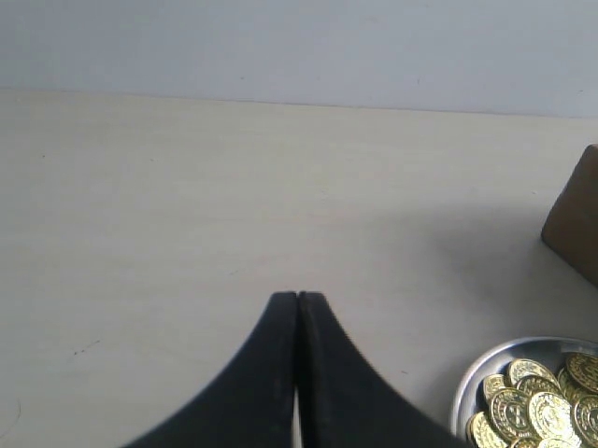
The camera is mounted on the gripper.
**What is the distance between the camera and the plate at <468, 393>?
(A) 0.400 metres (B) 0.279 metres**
B

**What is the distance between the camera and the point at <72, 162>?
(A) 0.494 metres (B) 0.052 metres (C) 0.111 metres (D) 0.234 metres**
A

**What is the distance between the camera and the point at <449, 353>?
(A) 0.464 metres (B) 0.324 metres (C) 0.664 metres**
B

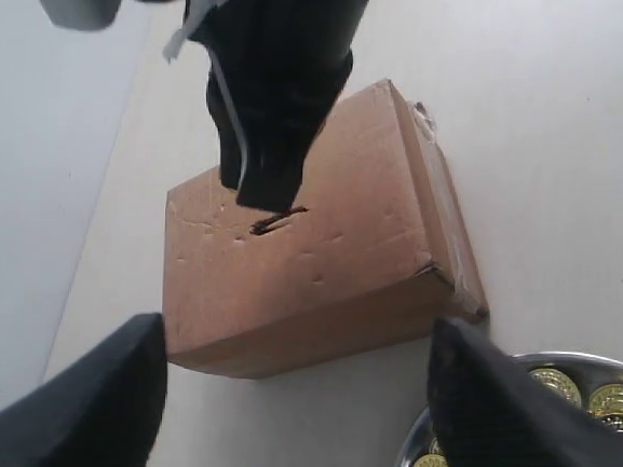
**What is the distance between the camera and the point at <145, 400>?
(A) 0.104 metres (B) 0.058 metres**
A

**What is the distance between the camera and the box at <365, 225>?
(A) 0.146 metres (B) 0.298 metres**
B

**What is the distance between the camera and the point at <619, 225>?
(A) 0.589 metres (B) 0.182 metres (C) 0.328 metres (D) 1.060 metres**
C

